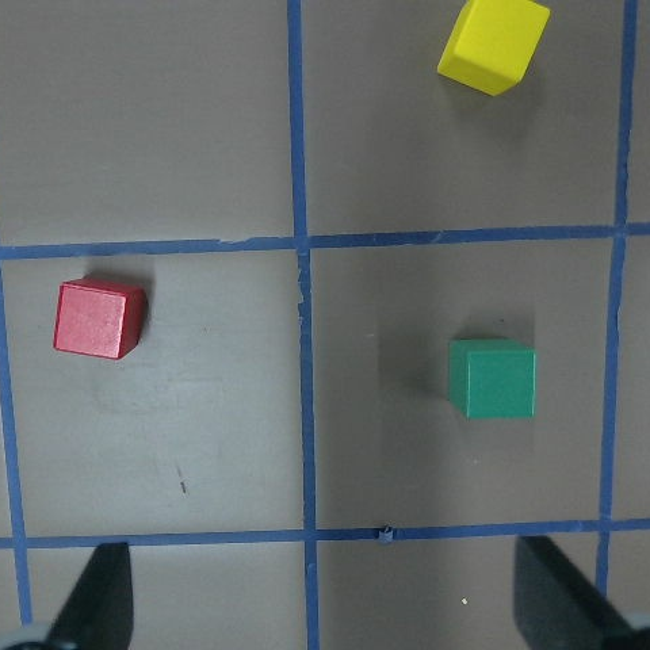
Q: In the camera image, which way does the gripper travel when it goes straight from the yellow cube seen at [496, 37] over to the red block seen at [100, 314]: left or right?
A: Left
Q: To help a person at the camera spot the green cube seen at [492, 371], should I tell them it's left or right of the red block seen at [100, 314]?
A: Right
Q: Gripper's leading side when heading for the green cube seen at [492, 371], camera view: left or right?
A: Right
